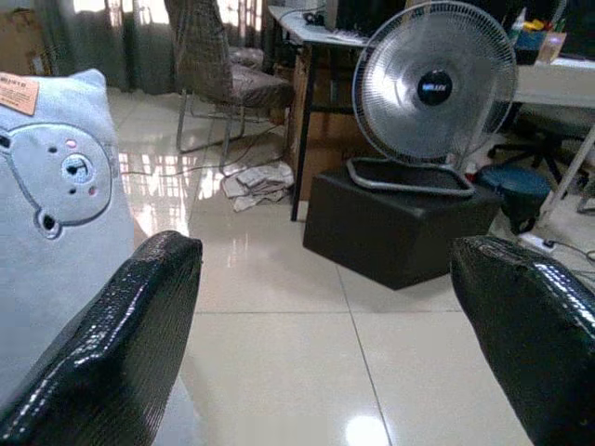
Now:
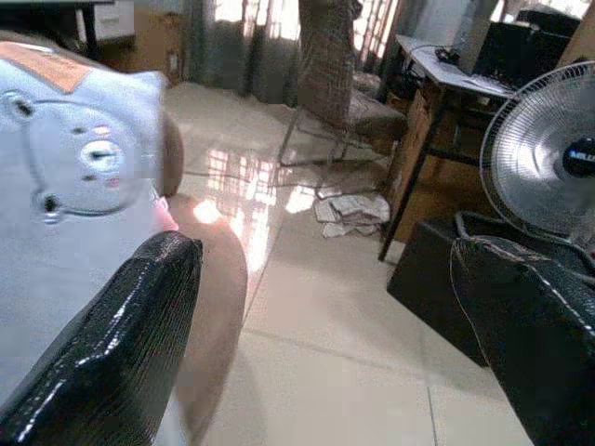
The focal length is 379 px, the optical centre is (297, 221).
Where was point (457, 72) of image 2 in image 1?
[323, 31]
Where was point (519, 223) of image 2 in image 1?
[401, 158]
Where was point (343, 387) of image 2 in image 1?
[276, 339]
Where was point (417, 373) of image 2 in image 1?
[341, 309]
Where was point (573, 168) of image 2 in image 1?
[428, 99]
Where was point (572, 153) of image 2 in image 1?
[423, 86]
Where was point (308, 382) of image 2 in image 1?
[242, 343]
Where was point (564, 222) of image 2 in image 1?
[435, 148]
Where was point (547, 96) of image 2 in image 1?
[396, 38]
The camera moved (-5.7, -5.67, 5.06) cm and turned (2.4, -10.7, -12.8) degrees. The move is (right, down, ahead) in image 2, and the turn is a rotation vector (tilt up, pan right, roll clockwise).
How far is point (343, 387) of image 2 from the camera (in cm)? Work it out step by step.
In image 1: (276, 339)
Lens distortion: small
Corrected for the turn = (276, 339) rotated by (-2.4, 10.7, 12.8) degrees = (319, 357)
Shift in y = 357 - 387 = -30 px
Pixels from centre = 357 - 221 = 136 px
Depth = (focal length × move down - pixels from centre × move ahead) / shift = (379 × (-5.67) - 136 × 5.06) / (-30) = (-2148.93 - 688.16) / (-30) = -2837.09 / (-30) = 94.6 cm
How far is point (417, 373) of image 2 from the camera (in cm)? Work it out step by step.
In image 1: (341, 309)
Lens distortion: small
Corrected for the turn = (341, 309) rotated by (-2.4, 10.7, 12.8) degrees = (392, 345)
Shift in y = 345 - 373 = -28 px
Pixels from centre = 345 - 221 = 124 px
Depth = (focal length × move down - pixels from centre × move ahead) / shift = (379 × (-5.67) - 124 × 5.06) / (-28) = (-2148.93 - 627.44) / (-28) = -2776.37 / (-28) = 99.2 cm
